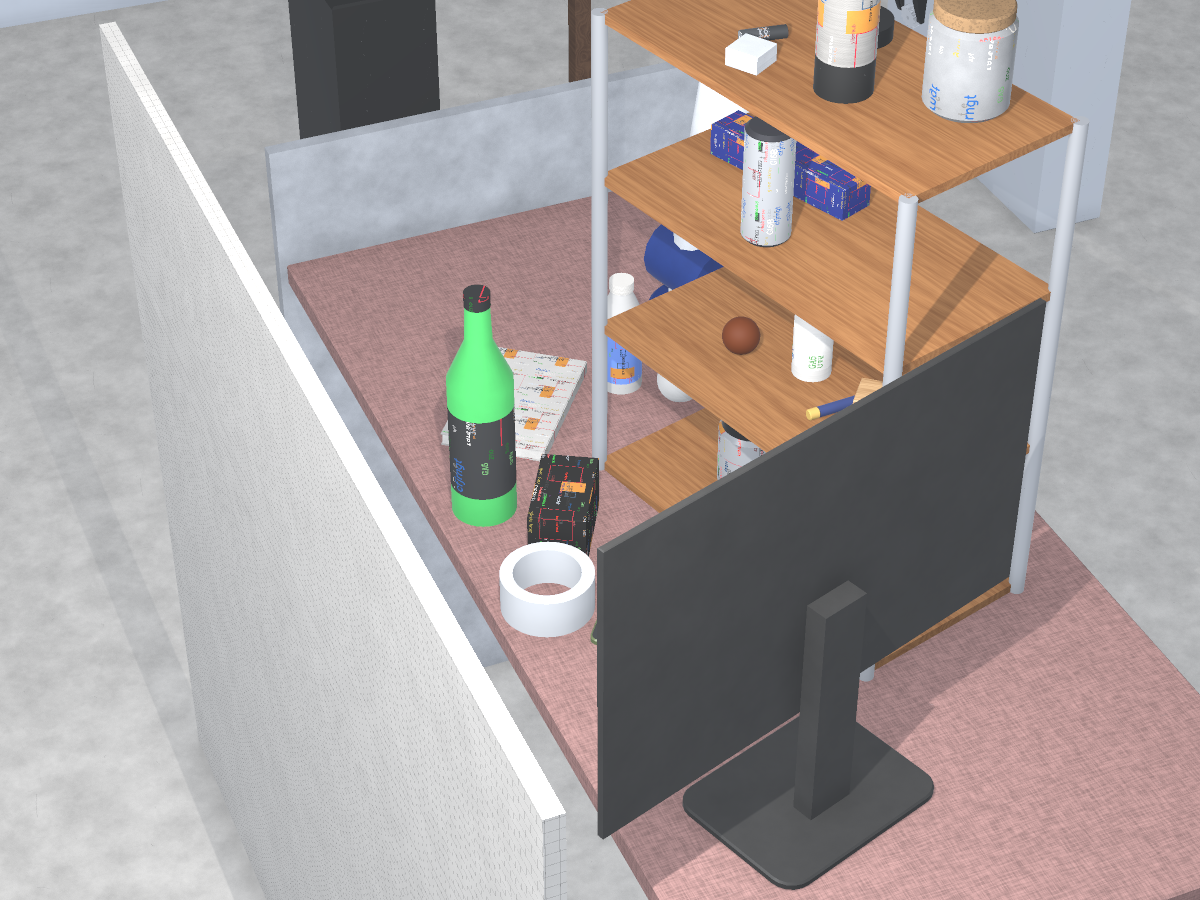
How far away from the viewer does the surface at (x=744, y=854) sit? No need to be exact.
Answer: Approx. 2.4 metres.
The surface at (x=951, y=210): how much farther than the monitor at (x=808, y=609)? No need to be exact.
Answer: Approx. 2.6 metres.
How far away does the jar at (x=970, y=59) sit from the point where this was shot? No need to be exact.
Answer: Approx. 2.3 metres.
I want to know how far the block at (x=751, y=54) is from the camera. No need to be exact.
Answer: Approx. 2.5 metres.
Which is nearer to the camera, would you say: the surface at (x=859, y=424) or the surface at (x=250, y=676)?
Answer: The surface at (x=859, y=424).
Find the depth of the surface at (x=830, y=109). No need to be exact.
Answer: Approx. 2.4 metres.
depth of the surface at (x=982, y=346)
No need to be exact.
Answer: Approx. 2.3 metres.
